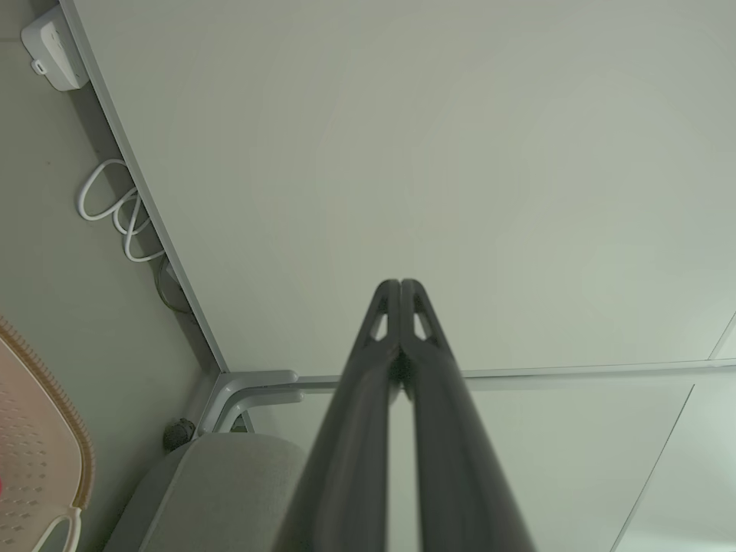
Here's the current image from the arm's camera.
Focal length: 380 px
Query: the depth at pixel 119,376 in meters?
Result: 0.713 m
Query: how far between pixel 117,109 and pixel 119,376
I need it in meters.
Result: 0.457 m
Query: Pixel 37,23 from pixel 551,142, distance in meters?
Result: 0.781 m
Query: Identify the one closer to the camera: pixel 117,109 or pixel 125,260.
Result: pixel 117,109
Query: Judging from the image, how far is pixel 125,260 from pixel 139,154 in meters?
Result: 0.208 m
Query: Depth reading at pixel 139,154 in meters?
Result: 0.644 m
